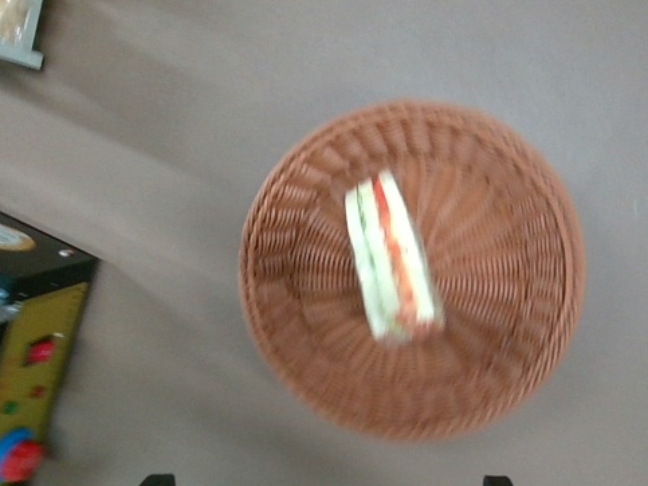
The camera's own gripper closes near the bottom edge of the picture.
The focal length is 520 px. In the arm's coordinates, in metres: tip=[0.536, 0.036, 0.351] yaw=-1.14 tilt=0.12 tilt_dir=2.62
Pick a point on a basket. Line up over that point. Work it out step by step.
Basket: pixel (509, 336)
Going straight down, the gripper lands at: (383, 317)
Error right in the picture ≈ 0.109 m
Error up in the picture ≈ -0.043 m
Picture right, in the arm's axes = (cos(yaw), sin(yaw)) = (cos(-1.14), sin(-1.14)) = (0.418, -0.909)
Picture up, in the arm's axes = (-sin(yaw), cos(yaw)) = (0.909, 0.418)
Move = error right × picture right + error up × picture up = 0.109 × (0.418, -0.909) + (-0.043) × (0.909, 0.418) = (0.006, -0.117) m
New position = tip + move = (0.536, 0.036) + (0.006, -0.117) = (0.542, -0.081) m
Length of the move = √(0.006² + (-0.117)²) = 0.117 m
Already lined up (within 0.02 m)? 0.117 ≥ 0.02, so no
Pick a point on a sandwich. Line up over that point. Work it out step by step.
Sandwich: pixel (392, 255)
Going straight down, the gripper lands at: (383, 317)
Error right in the picture ≈ 0.004 m
Error up in the picture ≈ 0.041 m
Picture right, in the arm's axes = (cos(yaw), sin(yaw)) = (cos(-1.14), sin(-1.14)) = (0.418, -0.909)
Picture up, in the arm's axes = (-sin(yaw), cos(yaw)) = (0.909, 0.418)
Move = error right × picture right + error up × picture up = 0.004 × (0.418, -0.909) + 0.041 × (0.909, 0.418) = (0.039, 0.014) m
New position = tip + move = (0.536, 0.036) + (0.039, 0.014) = (0.575, 0.050) m
Length of the move = √(0.039² + 0.014²) = 0.041 m
Already lined up (within 0.02 m)? 0.041 ≥ 0.02, so no
